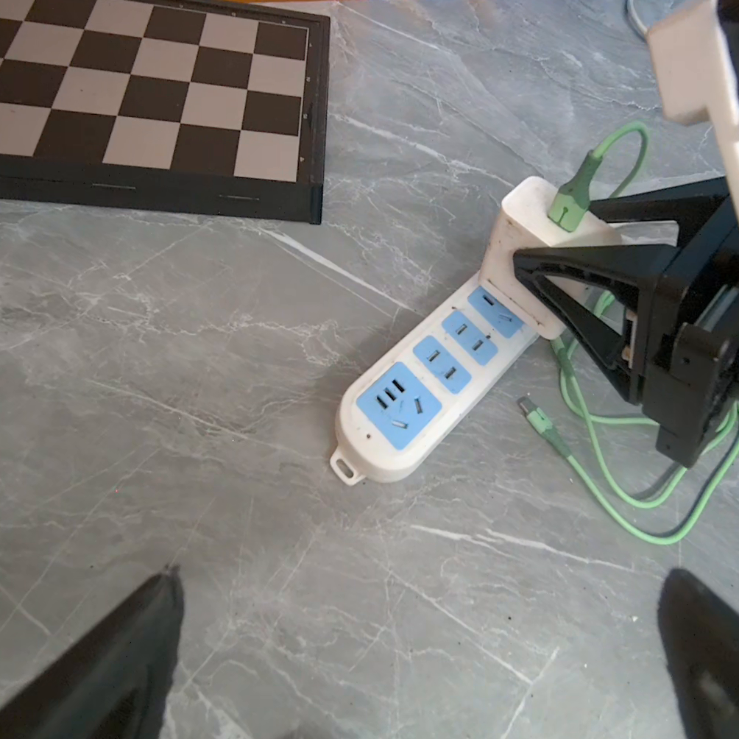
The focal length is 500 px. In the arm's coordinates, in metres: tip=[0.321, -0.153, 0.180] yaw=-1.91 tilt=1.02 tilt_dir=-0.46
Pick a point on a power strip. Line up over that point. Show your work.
Power strip: at (401, 408)
Where the gripper would land: (353, 620)
Gap right in the image ≈ 0.016 m
Gap up in the image ≈ 0.089 m
Image right, in the arm's axes = (cos(yaw), sin(yaw)) = (cos(-1.91), sin(-1.91)) = (-0.333, -0.943)
Image up, in the arm's axes = (-sin(yaw), cos(yaw)) = (0.943, -0.333)
Move = gap right × image right + gap up × image up = 0.016 × (-0.333, -0.943) + 0.089 × (0.943, -0.333) = (0.079, -0.045) m
New position = tip + move = (0.321, -0.153) + (0.079, -0.045) = (0.400, -0.198) m
Length of the move = √(0.079² + (-0.045)²) = 0.091 m
Lined up before the move (within 0.02 m)? 0.091 ≥ 0.02, so no
